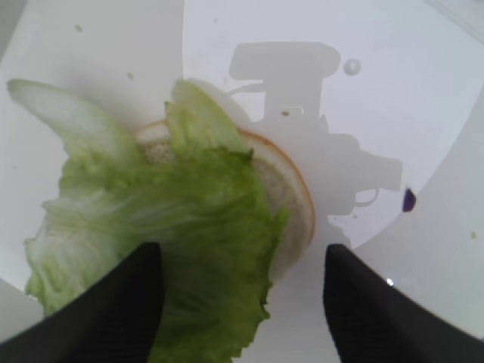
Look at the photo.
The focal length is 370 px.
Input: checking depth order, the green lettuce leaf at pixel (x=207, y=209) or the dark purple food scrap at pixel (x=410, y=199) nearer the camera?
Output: The green lettuce leaf is in front.
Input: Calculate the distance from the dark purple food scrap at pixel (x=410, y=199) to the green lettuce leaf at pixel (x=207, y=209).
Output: roughly 8.2 cm
